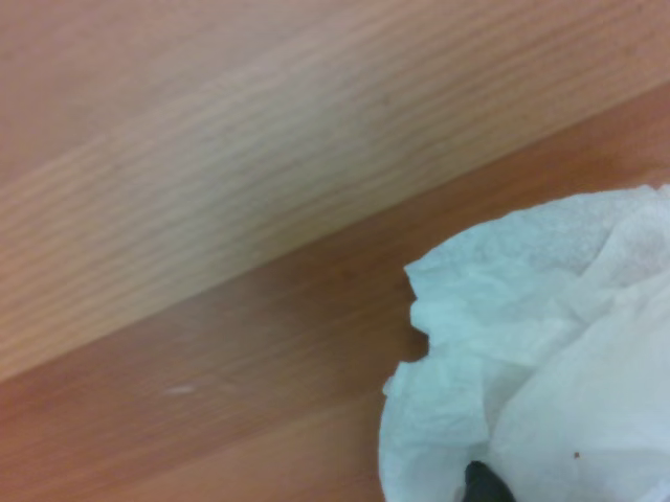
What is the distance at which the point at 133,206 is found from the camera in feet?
0.56

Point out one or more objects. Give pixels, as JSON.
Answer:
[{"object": "tissue", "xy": [543, 355]}]

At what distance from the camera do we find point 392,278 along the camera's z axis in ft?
0.57

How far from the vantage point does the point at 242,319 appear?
0.18 m

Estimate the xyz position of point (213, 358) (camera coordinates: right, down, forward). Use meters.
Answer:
(-0.038, 0.030, 0.182)

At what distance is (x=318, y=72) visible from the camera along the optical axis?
162 millimetres

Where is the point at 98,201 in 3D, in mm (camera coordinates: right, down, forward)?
(-67, -15, 173)

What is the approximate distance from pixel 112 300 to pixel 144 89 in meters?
0.06

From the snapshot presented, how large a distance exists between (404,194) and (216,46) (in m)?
0.06

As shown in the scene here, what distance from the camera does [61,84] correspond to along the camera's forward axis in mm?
166

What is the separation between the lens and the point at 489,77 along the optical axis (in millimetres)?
160

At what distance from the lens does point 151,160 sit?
0.17 meters

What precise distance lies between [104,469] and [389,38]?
0.15m

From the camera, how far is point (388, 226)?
17.0 centimetres

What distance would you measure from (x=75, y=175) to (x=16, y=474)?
0.324 feet
